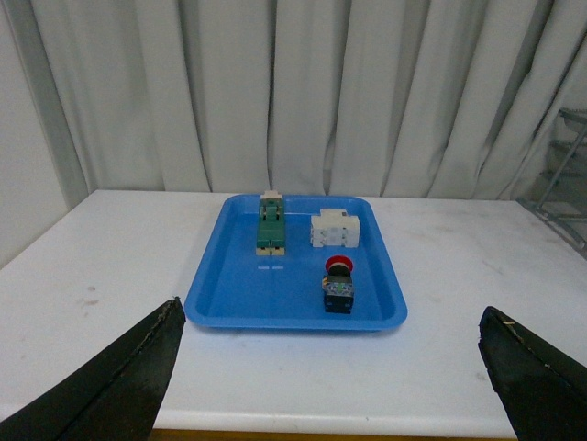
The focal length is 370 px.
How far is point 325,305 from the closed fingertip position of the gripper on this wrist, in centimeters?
37.0

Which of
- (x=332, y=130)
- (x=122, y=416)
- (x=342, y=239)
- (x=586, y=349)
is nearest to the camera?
(x=122, y=416)

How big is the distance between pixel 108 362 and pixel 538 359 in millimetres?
90

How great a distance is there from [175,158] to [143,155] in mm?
71

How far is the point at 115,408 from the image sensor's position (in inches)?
2.75

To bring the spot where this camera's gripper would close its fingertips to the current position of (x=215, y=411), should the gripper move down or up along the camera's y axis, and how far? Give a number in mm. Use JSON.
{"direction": "down", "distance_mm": 158}

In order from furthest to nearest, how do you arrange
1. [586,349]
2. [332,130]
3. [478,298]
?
[332,130] > [478,298] > [586,349]

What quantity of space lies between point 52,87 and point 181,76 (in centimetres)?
23.7

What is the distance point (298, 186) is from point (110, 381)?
67.6cm

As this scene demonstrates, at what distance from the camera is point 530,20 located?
22.07 inches

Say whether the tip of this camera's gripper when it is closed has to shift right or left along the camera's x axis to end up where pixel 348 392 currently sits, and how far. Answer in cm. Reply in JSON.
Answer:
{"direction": "right", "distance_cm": 4.7}

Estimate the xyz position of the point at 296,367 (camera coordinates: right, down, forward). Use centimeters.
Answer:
(0.4, 15.5, 39.8)

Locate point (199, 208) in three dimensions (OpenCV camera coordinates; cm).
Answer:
(-18.3, -3.5, 71.5)

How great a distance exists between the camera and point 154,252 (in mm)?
585

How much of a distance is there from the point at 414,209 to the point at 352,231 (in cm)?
21.1

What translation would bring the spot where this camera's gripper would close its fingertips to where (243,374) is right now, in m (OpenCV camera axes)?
(-0.062, 0.137, 0.288)

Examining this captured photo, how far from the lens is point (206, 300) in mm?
465

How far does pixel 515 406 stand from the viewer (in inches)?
3.36

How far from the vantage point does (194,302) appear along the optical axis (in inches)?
17.00

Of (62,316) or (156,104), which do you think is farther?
(156,104)

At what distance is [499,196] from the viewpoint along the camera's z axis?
0.756 meters

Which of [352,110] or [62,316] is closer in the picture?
[62,316]

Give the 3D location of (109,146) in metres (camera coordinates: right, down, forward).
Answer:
(-0.355, -0.153, 0.704)

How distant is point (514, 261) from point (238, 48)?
1.826 ft

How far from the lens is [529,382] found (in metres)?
0.081

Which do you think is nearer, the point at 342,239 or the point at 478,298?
the point at 478,298

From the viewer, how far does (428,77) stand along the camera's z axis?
0.607 metres
